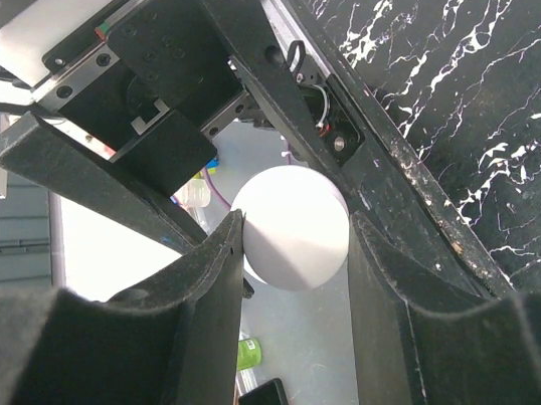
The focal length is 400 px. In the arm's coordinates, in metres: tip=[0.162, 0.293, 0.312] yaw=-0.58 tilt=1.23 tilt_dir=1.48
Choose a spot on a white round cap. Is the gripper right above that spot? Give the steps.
White round cap: pixel (297, 223)
Where the gripper would land: (299, 220)
Gap right in the image ~ 0.008 m
Gap up in the image ~ -0.002 m
Image right, in the arm's axes = (cos(yaw), sin(yaw)) = (cos(-0.58), sin(-0.58)) = (0.836, -0.548)
Image up, in the arm's axes = (-sin(yaw), cos(yaw)) = (0.548, 0.836)
Move = gap right * image right + gap up * image up = 0.008 * (0.836, -0.548) + (-0.002) * (0.548, 0.836) = (0.006, -0.006) m
Goal = tip + move = (0.162, 0.293) + (0.006, -0.006) = (0.168, 0.287) m
Length of the move = sqrt(0.006**2 + (-0.006)**2) = 0.008 m
Lined up (within 0.02 m)? 0.008 < 0.02, so yes
